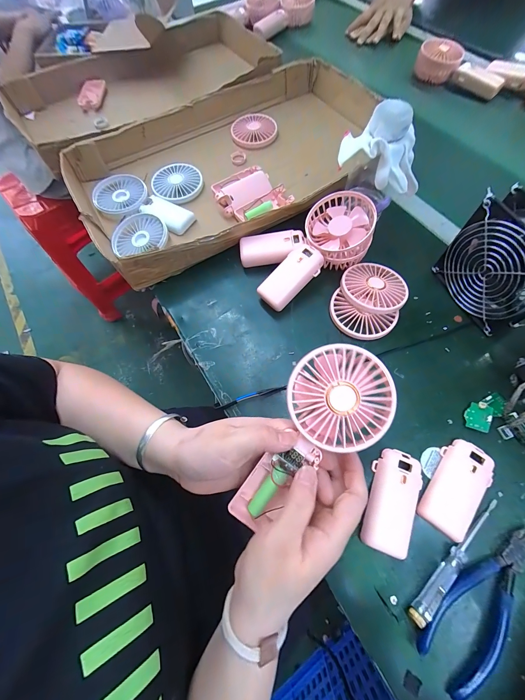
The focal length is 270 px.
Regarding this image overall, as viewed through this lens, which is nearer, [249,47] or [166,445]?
[166,445]

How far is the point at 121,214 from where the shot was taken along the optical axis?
43.8 cm

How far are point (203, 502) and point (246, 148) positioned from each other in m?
0.583

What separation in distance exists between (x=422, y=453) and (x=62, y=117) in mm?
876

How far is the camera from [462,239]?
0.331 meters

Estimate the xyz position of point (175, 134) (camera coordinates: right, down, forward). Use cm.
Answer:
(-16.1, -40.0, 50.7)

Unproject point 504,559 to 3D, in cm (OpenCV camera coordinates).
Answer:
(22.5, 19.5, 25.3)

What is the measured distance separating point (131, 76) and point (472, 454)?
959mm

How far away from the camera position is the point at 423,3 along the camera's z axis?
0.704 m

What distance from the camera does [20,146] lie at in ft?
2.185

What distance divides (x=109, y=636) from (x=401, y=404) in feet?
1.060

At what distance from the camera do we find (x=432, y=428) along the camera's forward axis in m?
0.309

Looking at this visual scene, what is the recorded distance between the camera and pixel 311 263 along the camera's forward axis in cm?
35.6

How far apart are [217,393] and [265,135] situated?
0.484 meters

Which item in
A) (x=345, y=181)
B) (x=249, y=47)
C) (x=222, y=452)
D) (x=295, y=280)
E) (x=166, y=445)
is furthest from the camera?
(x=249, y=47)

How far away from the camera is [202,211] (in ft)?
1.454

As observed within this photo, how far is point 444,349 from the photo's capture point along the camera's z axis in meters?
0.347

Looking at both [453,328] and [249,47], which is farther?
[249,47]

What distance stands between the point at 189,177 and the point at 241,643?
0.582 meters

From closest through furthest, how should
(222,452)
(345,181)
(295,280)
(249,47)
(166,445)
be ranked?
(222,452) < (166,445) < (295,280) < (345,181) < (249,47)

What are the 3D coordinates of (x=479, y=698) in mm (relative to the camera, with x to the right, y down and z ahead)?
(182, 291, 228)

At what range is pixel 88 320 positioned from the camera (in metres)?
1.197
